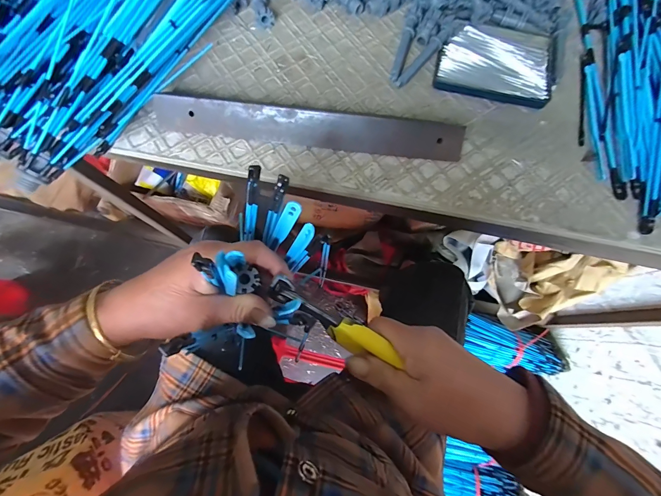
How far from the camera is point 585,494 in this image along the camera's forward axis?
0.589 feet

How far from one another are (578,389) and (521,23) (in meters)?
0.866

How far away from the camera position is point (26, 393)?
0.686 feet

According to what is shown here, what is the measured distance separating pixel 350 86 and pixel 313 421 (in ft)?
1.219

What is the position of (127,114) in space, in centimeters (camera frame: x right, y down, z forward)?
(-20.7, -13.6, 32.0)

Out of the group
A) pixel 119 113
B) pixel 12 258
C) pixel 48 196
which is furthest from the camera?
pixel 12 258

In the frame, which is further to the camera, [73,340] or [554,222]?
[554,222]

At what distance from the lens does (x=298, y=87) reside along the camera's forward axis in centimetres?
35.4

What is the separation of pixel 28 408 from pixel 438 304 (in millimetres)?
469

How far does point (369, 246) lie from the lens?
976 millimetres

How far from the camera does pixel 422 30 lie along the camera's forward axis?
14.05 inches

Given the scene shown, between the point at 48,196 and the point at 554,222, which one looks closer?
the point at 554,222

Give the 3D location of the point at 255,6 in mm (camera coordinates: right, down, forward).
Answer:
(-87, -282, 368)

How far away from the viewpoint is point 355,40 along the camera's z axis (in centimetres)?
37.2

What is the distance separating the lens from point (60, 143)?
0.284 m

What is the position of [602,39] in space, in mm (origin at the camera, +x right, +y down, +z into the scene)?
(318, -243, 367)

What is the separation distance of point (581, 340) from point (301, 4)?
3.204ft

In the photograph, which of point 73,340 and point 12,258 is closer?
point 73,340

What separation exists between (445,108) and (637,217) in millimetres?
222

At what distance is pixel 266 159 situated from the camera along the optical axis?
331 millimetres

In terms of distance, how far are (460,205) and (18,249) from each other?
139.4 cm

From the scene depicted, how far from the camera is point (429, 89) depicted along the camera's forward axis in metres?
0.358

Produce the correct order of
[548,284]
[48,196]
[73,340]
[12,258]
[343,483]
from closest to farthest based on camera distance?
[343,483] < [73,340] < [548,284] < [48,196] < [12,258]
